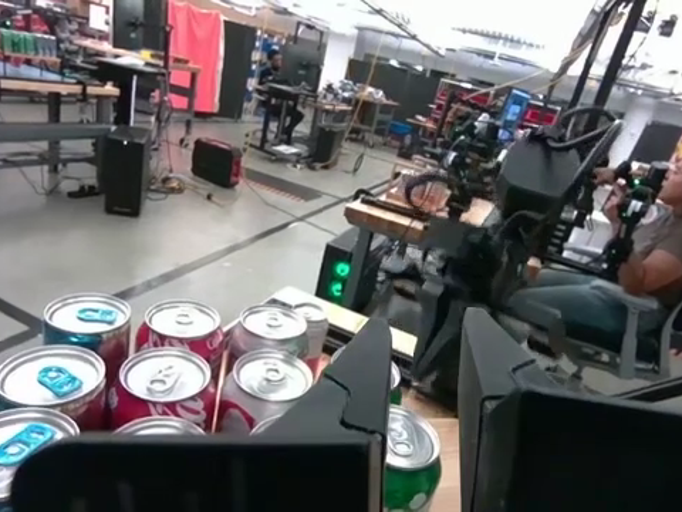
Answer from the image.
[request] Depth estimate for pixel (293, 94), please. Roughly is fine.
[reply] approx. 217 inches
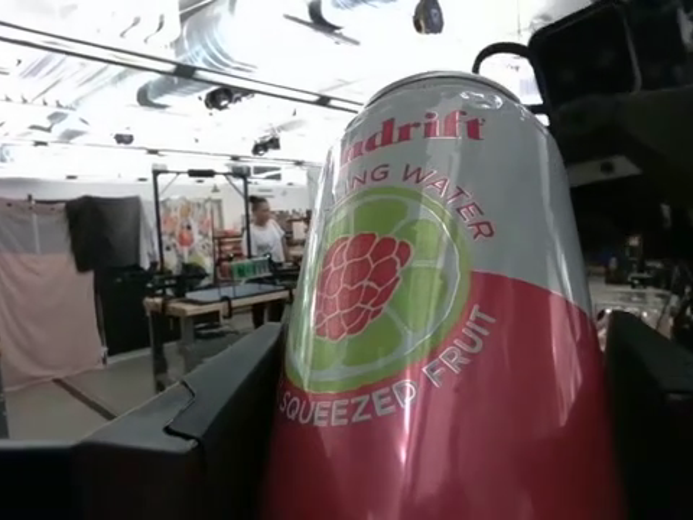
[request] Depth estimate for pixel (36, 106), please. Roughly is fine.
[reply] approx. 167 inches
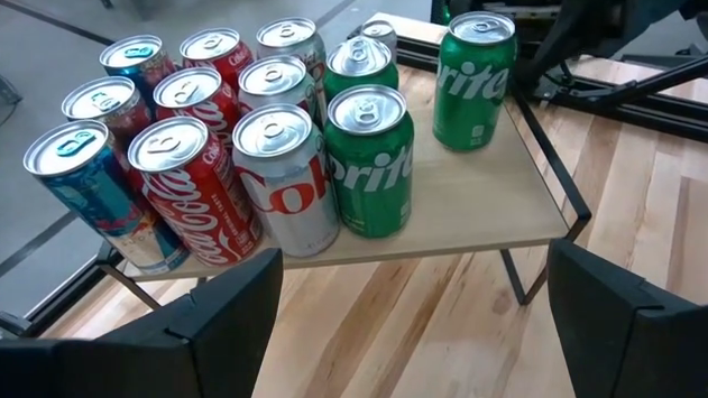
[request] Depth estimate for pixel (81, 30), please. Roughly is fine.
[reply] approx. 118 inches
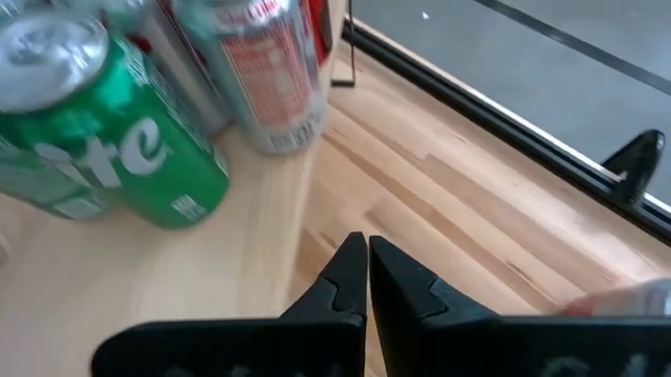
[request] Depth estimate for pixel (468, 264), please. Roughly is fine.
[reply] approx. 14 inches
